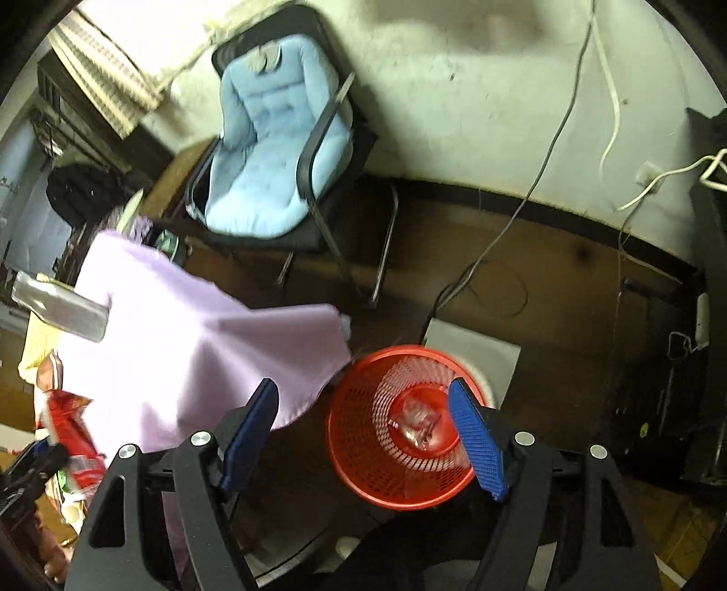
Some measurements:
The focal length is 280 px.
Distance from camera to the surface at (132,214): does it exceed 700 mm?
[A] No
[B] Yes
B
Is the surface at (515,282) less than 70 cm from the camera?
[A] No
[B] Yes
A
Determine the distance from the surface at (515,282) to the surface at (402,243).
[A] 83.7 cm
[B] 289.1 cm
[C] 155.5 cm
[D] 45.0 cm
D
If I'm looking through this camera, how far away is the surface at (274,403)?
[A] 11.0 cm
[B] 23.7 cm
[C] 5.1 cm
A
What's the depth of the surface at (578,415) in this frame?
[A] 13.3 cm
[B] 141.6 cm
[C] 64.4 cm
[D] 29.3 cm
C
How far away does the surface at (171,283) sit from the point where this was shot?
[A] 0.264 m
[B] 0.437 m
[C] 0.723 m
A
